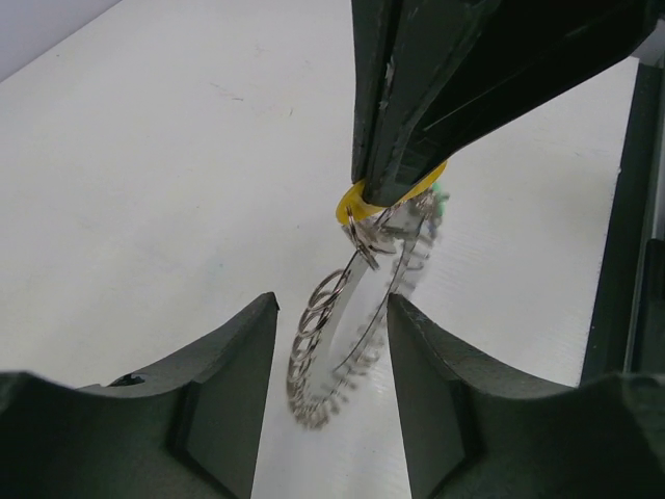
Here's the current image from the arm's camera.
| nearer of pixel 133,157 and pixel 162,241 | Pixel 162,241 |
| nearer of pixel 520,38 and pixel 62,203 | Pixel 520,38 |
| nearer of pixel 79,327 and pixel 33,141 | Pixel 79,327 |
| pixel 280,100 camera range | 48 cm |
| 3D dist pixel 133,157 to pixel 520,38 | 43 cm |
